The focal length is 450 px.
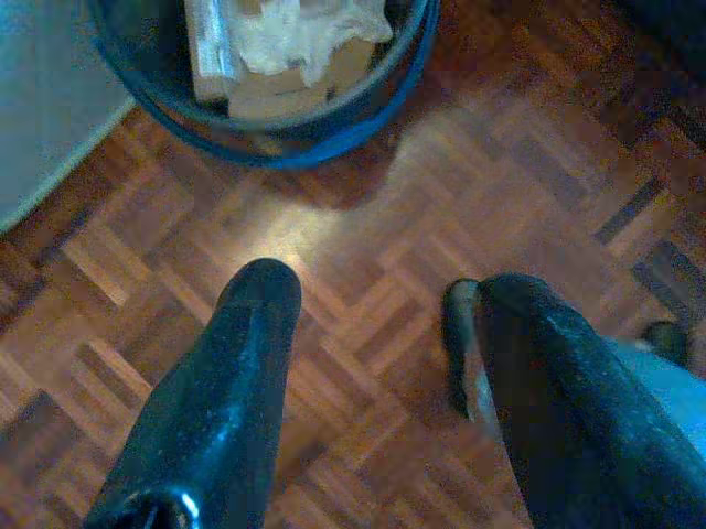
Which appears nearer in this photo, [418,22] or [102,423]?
[418,22]

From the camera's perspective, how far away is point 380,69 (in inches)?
13.75

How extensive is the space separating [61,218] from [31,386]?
259mm

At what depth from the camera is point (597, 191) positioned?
603 mm

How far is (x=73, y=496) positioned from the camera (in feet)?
2.188

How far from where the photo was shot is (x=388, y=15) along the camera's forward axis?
0.455 m

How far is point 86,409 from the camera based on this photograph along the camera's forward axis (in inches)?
26.07

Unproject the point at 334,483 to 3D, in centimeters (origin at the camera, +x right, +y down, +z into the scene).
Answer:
(-3.1, 31.1, 63.6)

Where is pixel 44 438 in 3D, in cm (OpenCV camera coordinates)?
(-47.2, 26.0, 67.0)

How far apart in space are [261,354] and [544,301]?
50 mm

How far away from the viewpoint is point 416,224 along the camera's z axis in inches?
24.43

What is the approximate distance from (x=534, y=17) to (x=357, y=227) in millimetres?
378

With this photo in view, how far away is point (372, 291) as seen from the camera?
62.9 cm

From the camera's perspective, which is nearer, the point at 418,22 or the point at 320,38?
the point at 418,22

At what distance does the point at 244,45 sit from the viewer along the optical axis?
0.487m

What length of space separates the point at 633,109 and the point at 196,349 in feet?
2.307

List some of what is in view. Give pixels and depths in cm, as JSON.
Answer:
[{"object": "bin", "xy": [265, 65], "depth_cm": 47.8}]

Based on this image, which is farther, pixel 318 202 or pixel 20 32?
pixel 318 202
